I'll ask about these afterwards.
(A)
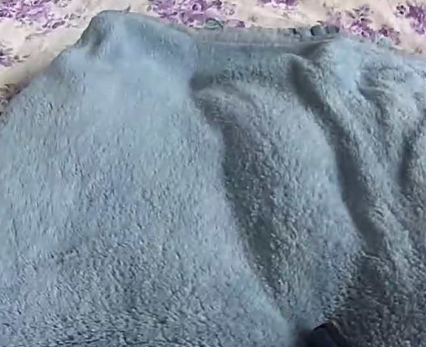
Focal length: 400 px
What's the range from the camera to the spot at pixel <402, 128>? 165 mm
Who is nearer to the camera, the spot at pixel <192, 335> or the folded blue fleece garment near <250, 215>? the spot at pixel <192, 335>
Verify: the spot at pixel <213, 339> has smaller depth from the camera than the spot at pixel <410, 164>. yes
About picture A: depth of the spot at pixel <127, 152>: 159 mm
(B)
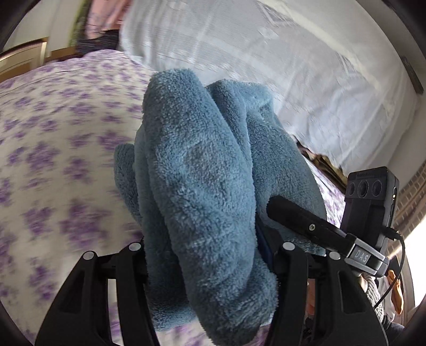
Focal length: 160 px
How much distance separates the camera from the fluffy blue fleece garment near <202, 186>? 70 mm
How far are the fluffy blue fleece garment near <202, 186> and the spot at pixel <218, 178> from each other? 8 mm
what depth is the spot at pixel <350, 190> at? 154 mm
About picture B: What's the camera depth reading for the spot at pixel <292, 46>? 504 mm
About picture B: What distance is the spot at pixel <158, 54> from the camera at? 628 mm
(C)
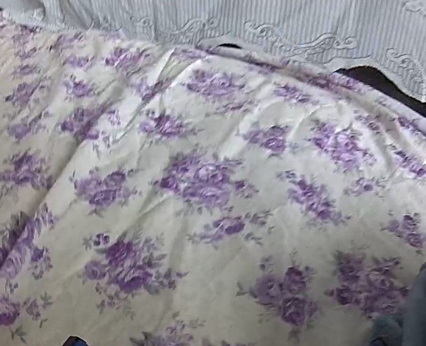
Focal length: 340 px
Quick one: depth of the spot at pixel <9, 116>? 337 mm
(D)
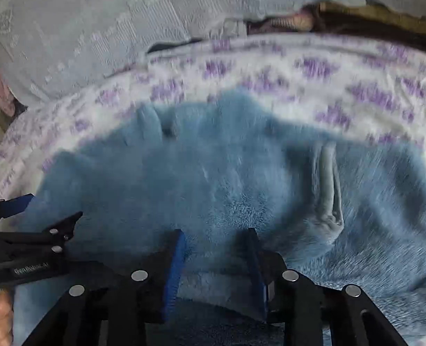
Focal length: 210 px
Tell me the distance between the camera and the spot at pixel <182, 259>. 98 mm
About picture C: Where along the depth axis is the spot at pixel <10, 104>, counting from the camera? 361 mm
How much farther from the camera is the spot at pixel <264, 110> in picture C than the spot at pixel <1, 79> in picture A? 96 mm
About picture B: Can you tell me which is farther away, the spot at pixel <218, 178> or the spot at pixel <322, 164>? the spot at pixel <322, 164>
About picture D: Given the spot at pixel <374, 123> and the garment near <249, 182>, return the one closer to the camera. the garment near <249, 182>
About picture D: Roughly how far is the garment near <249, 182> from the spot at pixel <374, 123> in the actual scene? 162 mm
